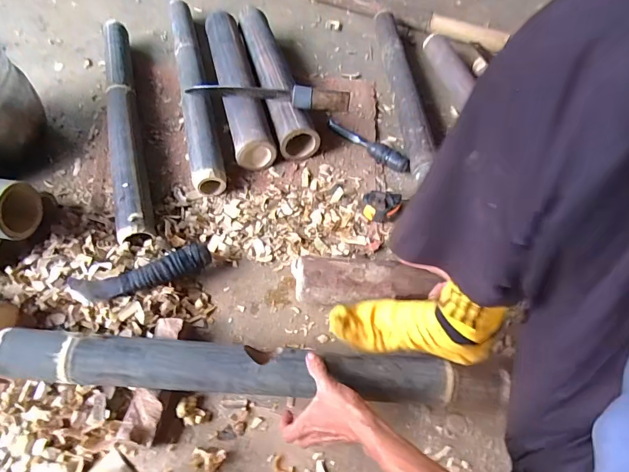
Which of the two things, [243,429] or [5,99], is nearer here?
[243,429]

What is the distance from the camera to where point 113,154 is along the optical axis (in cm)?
69.8

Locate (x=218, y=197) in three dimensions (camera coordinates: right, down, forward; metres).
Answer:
(-0.177, -0.070, 0.719)

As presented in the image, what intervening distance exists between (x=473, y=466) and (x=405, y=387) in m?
0.139

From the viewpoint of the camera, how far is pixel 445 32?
38.41 inches

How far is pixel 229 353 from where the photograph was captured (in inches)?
19.82

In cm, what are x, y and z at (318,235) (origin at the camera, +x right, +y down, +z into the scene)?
(0.8, -0.2, 68.2)

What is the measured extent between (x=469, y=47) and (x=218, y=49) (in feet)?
1.996

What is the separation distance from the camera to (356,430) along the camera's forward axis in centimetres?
41.3

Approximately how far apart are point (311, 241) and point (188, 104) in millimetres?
373

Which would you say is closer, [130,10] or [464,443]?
[464,443]

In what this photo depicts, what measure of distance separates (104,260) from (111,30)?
604 millimetres

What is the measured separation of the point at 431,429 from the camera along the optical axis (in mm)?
539

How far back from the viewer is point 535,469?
0.348 metres

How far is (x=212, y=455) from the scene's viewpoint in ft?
1.642

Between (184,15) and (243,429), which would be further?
(184,15)

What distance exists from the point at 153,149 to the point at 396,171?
18.94 inches

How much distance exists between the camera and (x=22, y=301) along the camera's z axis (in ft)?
1.852

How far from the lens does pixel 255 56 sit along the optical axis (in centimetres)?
86.8

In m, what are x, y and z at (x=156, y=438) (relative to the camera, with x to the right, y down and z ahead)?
(-0.205, 0.263, 0.508)

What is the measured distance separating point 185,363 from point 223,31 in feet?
2.432

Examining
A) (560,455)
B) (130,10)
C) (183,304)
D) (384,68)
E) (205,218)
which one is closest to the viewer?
(560,455)

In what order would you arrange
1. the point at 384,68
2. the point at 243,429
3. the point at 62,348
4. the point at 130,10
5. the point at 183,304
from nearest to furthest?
the point at 62,348 → the point at 243,429 → the point at 183,304 → the point at 384,68 → the point at 130,10
